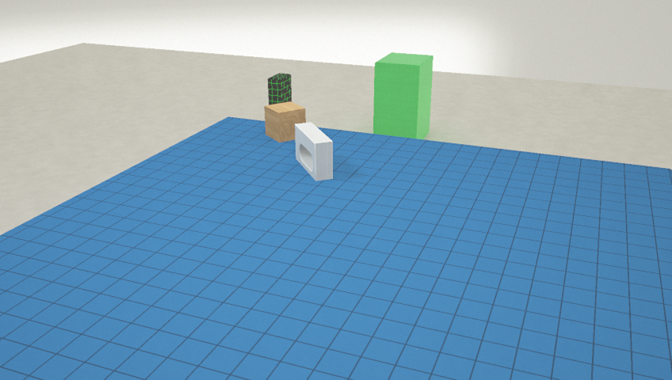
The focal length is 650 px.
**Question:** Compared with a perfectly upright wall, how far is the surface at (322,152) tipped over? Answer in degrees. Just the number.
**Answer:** 0

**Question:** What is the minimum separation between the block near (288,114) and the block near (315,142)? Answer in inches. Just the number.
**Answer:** 2.8

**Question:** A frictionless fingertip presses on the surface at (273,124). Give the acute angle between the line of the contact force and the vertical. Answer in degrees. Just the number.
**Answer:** 90

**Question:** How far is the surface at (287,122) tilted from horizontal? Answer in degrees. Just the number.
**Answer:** 90

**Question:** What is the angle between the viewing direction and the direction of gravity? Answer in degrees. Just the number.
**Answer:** 67

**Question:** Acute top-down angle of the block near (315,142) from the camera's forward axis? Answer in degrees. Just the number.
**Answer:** 20

